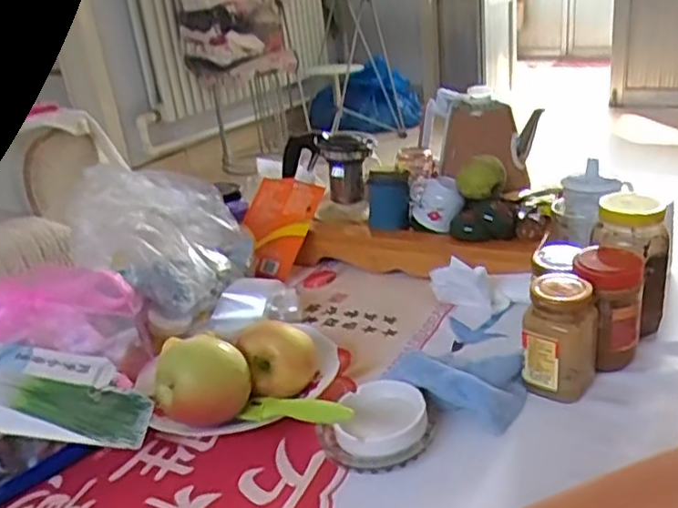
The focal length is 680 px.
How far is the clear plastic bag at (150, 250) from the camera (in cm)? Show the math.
Endpoints: (71, 242), (253, 242)
True size ≈ 21.7 cm
Size in pixels = 253 − 71 = 182 px
Distance from the camera = focal length × true size / size in pixels = 680 × 21.7 / 182 = 81.1 cm
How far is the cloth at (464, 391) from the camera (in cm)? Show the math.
Endpoints: (401, 355), (519, 413)
True size ≈ 13.1 cm
Size in pixels = √((519 − 401)² + (413 − 355)²) = 131 px
Distance from the camera = focal length × true size / size in pixels = 680 × 13.1 / 131 = 68.0 cm
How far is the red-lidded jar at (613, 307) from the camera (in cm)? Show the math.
Endpoints: (596, 245), (624, 367)
True size ≈ 13.2 cm
Size in pixels = √((624 − 596)² + (367 − 245)²) = 125 px
Distance from the camera = focal length × true size / size in pixels = 680 × 13.2 / 125 = 71.8 cm
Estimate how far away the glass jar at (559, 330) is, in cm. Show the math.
Endpoints: (562, 272), (559, 402)
True size ≈ 12.8 cm
Size in pixels = √((562 − 559)² + (402 − 272)²) = 130 px
Distance from the camera = focal length × true size / size in pixels = 680 × 12.8 / 130 = 67.0 cm
